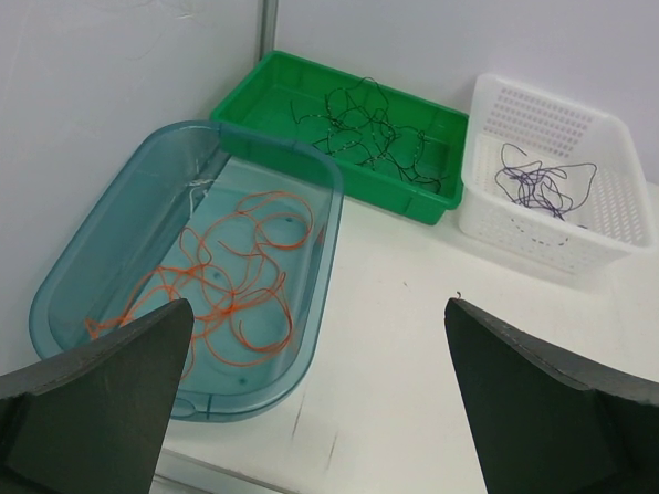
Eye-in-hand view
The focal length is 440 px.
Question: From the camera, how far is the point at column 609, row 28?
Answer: approx. 68.5 cm

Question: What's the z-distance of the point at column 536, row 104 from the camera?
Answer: approx. 77.6 cm

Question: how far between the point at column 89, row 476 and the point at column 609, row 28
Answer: approx. 85.9 cm

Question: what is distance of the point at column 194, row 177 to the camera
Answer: approx. 60.0 cm

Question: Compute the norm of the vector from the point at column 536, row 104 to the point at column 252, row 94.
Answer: approx. 49.5 cm

